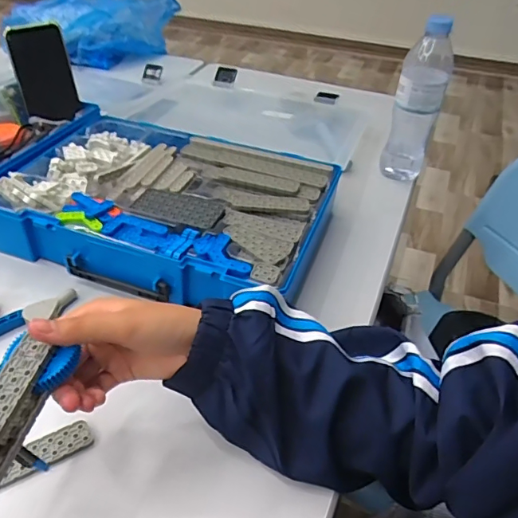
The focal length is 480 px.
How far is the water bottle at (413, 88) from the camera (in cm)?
67.2
